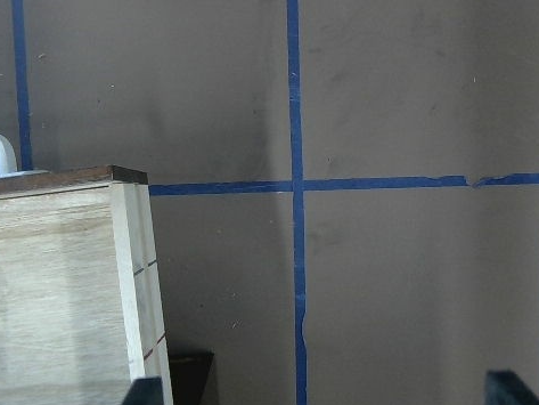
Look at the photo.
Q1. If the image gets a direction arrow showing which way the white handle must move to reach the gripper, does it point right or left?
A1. right

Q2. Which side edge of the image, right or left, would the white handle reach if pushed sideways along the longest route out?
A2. right

